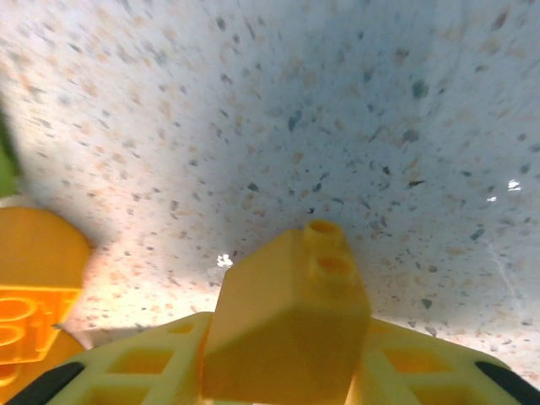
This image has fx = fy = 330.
<question>From this vantage point, how far off is the orange brick at x=291, y=321?
A: 6.7 cm B: 3.0 cm C: 10.2 cm D: 4.5 cm</question>
<answer>A: 6.7 cm</answer>
<question>Can you measure the surface at x=160, y=225 to the orange brick at x=291, y=321?
A: 7.8 cm B: 2.8 cm C: 5.5 cm D: 3.9 cm</question>
<answer>C: 5.5 cm</answer>
<question>Quick one: how much further out is the surface at x=160, y=225 than the surface at x=505, y=228?
A: 2.4 cm B: 4.6 cm</question>
<answer>A: 2.4 cm</answer>
<question>How far from the camera would you say the surface at x=69, y=197 is?
A: 10.7 cm B: 39.1 cm C: 74.6 cm D: 20.4 cm</question>
<answer>A: 10.7 cm</answer>
<question>If you stretched a string from the surface at x=442, y=308 straight to the surface at x=404, y=153, how long would it be?
A: 4.6 cm B: 7.0 cm</question>
<answer>A: 4.6 cm</answer>
<question>Which is closer: the surface at x=497, y=47, the surface at x=418, y=245?
A: the surface at x=418, y=245 B: the surface at x=497, y=47</question>
<answer>B: the surface at x=497, y=47</answer>
